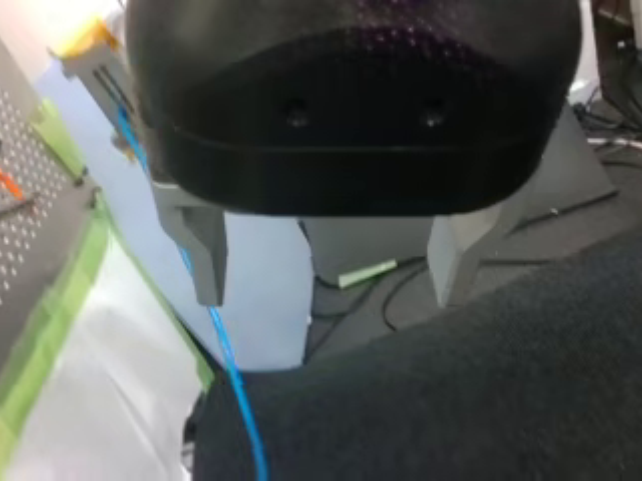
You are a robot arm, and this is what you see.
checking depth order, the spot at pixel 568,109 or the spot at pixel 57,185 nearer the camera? spot at pixel 57,185
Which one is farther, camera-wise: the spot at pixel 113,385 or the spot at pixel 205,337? spot at pixel 205,337
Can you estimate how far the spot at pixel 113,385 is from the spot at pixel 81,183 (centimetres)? 23.4
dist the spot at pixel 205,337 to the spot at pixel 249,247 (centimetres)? 24.4
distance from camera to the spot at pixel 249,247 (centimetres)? 108.7
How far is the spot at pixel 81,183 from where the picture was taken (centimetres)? 68.0
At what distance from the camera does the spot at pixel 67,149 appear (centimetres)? 66.1
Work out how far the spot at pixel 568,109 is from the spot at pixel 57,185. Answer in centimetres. 104.5
